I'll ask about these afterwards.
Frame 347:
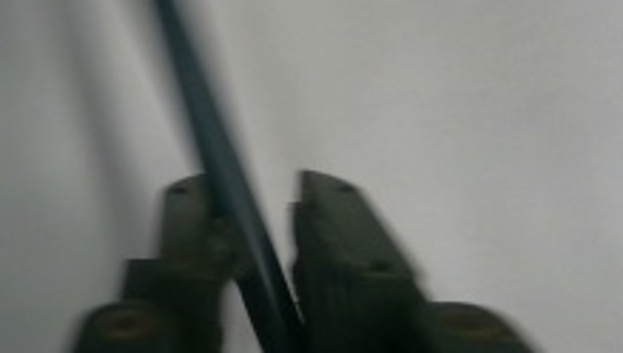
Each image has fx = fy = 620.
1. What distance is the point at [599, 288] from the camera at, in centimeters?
It's 15.1cm away.
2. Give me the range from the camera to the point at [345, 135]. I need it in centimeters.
Estimated at 14.3cm.
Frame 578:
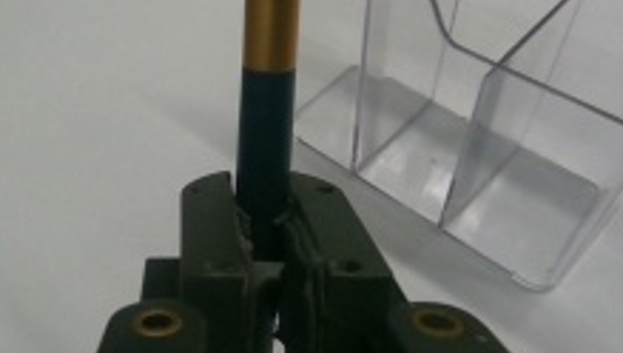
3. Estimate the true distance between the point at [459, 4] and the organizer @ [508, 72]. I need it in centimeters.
I get 8.2cm.
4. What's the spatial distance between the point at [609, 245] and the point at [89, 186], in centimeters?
Best guess: 20.7cm.
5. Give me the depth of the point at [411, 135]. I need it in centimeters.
About 22.4cm.
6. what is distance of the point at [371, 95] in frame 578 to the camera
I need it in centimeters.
The point at [371, 95] in frame 578 sits about 22.3cm away.
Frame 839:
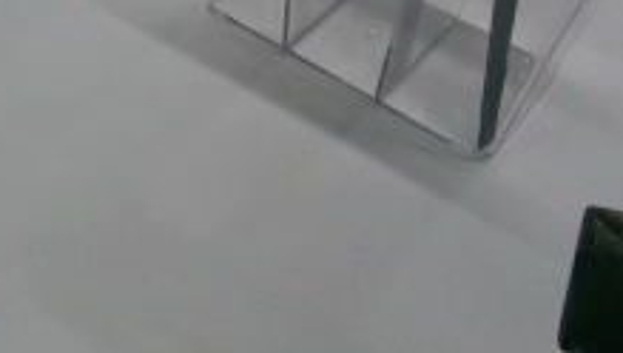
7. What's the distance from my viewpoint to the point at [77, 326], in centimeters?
That's 17.4cm.
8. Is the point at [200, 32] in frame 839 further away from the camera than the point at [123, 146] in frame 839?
Yes.
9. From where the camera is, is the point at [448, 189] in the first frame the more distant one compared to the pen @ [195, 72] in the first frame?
Yes.
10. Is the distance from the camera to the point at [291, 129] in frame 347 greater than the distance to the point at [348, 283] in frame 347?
Yes.
